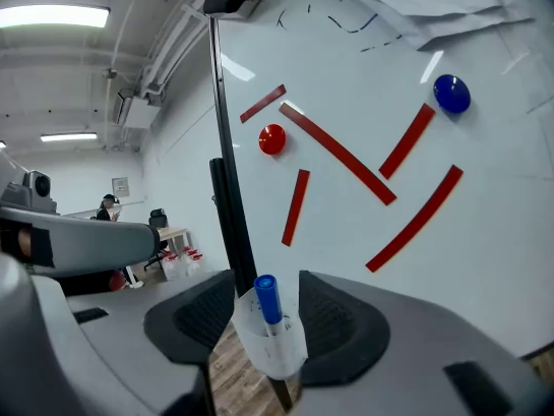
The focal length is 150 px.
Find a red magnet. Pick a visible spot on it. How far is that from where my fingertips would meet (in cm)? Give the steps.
Where the fingertips would meet: at (257, 267), depth ≈ 10.7 cm
Red magnet: at (271, 139), depth ≈ 14.0 cm
Forward = object depth − fingertip depth = 14.0 − 10.7 = 3.3 cm
Right of the fingertips ≈ 1.2 cm
Down from the fingertips ≈ -10.6 cm
Total distance = √(forward² + right² + down²) = √(3.3² + 1.2² + (-10.6)²) = 11.2 cm
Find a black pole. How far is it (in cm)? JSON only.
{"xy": [229, 192], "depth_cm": 19.4}
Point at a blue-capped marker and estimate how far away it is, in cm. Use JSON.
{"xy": [266, 300], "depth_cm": 9.9}
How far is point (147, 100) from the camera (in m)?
1.937
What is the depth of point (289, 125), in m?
0.137
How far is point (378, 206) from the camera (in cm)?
10.2
